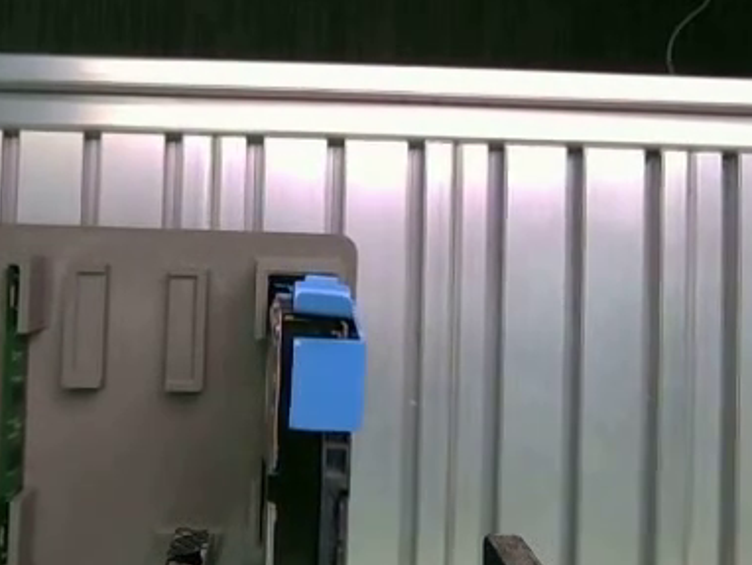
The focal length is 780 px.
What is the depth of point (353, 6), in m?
1.20
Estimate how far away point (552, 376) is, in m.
0.38
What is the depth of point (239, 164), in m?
0.38
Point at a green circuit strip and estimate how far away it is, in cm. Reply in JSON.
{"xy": [10, 473], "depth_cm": 35.0}
